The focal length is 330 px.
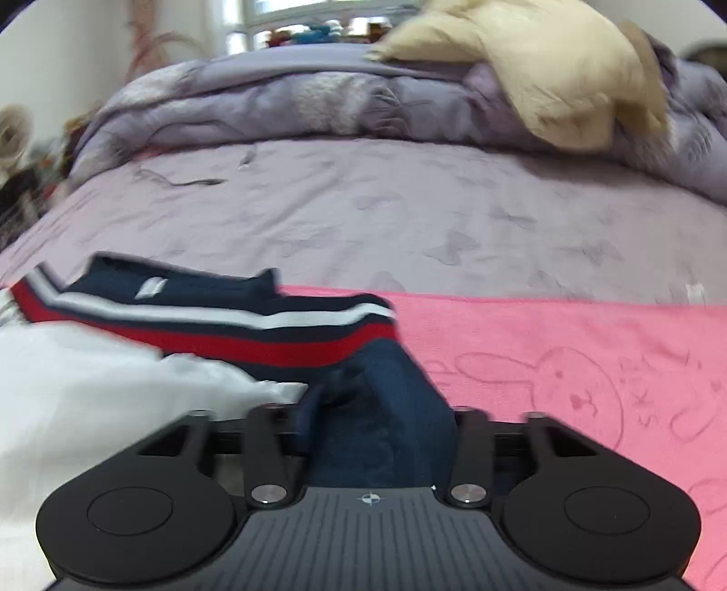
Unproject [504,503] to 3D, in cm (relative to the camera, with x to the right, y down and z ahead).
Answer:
(2.5, 3.6, 5.3)

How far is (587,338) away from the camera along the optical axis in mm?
223

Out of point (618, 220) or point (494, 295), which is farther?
point (618, 220)

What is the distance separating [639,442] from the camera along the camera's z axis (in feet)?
0.48

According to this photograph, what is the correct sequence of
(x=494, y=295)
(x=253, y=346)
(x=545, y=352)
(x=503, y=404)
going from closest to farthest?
1. (x=253, y=346)
2. (x=503, y=404)
3. (x=545, y=352)
4. (x=494, y=295)

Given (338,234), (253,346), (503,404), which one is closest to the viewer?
(253,346)

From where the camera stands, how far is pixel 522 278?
294 millimetres

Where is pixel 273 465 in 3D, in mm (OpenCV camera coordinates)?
(-20, 32, 65)

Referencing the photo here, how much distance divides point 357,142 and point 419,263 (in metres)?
0.43

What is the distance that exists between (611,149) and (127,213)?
0.94m

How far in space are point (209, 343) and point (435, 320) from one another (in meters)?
0.16

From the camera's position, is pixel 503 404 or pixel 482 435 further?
pixel 503 404

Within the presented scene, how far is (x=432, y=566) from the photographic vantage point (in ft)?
0.13

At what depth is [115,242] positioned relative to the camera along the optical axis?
0.43 m

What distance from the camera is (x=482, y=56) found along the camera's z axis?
432 mm

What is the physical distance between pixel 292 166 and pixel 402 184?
228 millimetres

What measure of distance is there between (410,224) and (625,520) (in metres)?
0.38

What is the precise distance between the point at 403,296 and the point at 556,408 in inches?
5.71

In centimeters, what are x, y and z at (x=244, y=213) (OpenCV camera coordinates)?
(-17.9, -14.2, 44.9)

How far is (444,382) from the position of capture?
0.20 metres

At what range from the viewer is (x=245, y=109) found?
1.854ft

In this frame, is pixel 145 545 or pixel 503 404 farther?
pixel 503 404

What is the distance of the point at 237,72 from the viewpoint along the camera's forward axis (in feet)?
1.88
